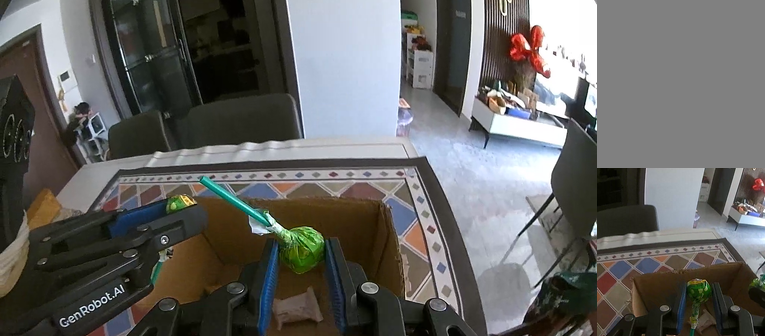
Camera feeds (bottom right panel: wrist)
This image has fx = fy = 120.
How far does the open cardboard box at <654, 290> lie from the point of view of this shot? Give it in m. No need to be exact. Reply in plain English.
The open cardboard box at <654, 290> lies at roughly 0.22 m from the camera.
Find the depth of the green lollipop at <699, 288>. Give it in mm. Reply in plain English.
Measured from the camera, the green lollipop at <699, 288> is 105 mm away.
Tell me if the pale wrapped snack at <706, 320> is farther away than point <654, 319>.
Yes.
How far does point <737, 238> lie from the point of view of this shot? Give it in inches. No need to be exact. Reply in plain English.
Point <737, 238> lies at roughly 79 in from the camera.
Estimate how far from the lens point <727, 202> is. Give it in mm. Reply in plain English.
The camera sees point <727, 202> at a depth of 2382 mm.
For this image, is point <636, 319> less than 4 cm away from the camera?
No.
